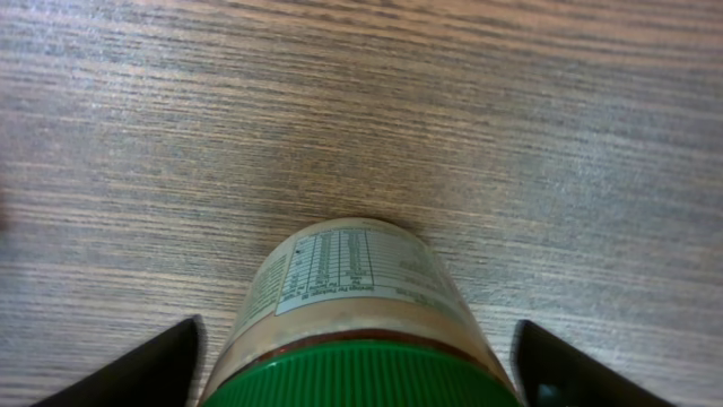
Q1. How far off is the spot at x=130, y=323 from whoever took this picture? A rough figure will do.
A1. 13cm

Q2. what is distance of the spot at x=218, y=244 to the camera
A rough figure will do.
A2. 12cm

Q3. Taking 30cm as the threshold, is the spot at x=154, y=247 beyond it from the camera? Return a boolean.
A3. false

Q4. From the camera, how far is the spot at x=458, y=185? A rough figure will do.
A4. 12cm

